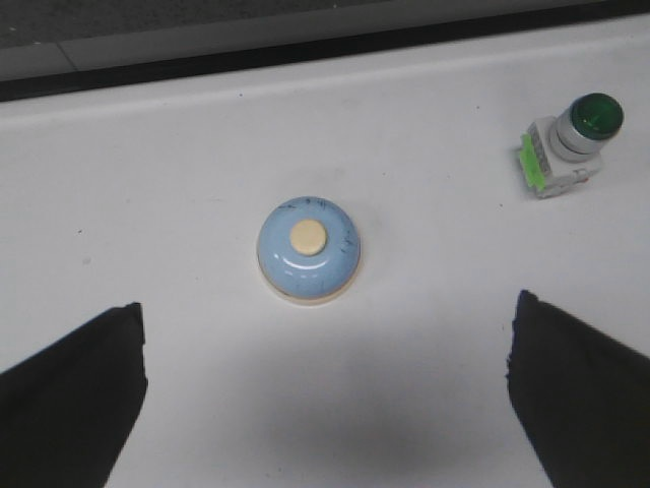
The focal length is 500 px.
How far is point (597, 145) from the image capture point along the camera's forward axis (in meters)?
0.259

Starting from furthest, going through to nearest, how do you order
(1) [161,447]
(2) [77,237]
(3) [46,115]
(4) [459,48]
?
1. (4) [459,48]
2. (3) [46,115]
3. (2) [77,237]
4. (1) [161,447]

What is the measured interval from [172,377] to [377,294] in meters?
0.129

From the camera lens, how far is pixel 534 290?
0.307m

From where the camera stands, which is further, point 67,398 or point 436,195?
point 436,195

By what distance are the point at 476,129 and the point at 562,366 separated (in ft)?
0.915

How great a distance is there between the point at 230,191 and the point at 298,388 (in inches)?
5.08

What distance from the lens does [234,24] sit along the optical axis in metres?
0.309

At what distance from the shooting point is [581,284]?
1.012 ft

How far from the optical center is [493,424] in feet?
0.928

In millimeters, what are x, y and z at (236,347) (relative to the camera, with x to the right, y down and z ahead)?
(-53, 74, 292)

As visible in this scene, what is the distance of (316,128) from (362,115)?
0.033 meters

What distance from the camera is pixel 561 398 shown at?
82 millimetres

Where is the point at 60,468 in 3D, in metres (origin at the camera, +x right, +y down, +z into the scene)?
(-0.037, 0.035, 0.071)

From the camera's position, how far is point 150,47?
321mm

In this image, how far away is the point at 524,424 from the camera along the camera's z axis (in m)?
0.092

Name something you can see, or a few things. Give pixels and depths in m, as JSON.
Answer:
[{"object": "bell", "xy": [308, 248], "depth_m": 0.269}]

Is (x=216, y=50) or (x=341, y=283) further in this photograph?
(x=216, y=50)
